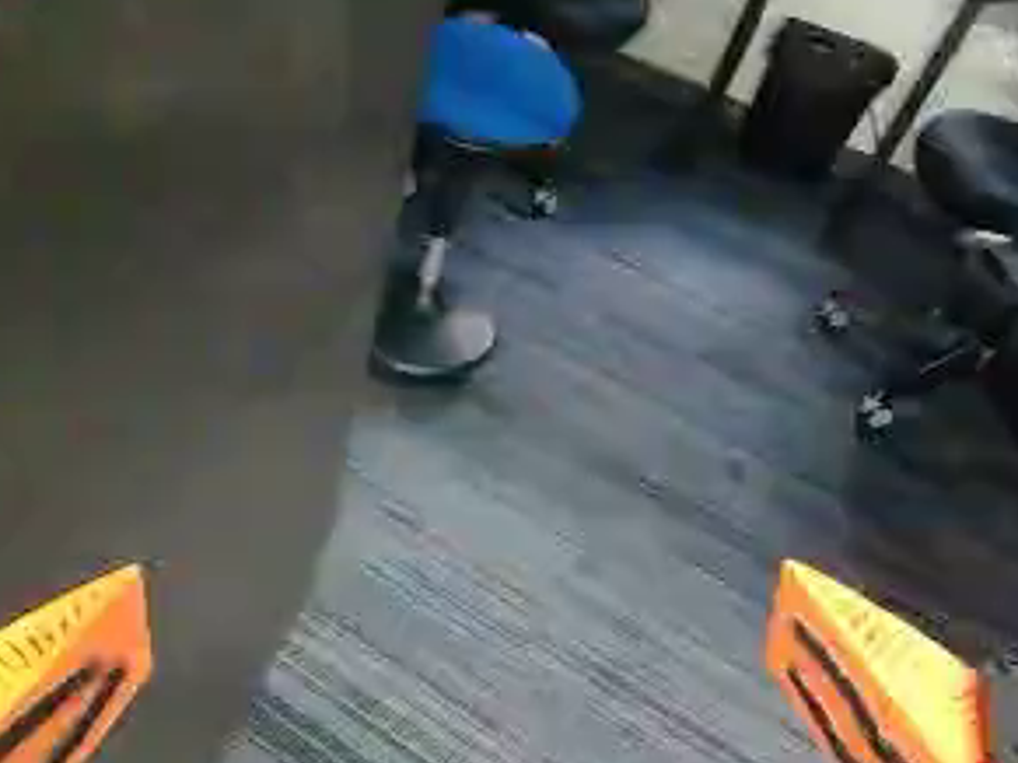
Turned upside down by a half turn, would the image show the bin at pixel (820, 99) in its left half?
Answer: yes
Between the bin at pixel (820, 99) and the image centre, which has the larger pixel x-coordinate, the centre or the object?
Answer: the object
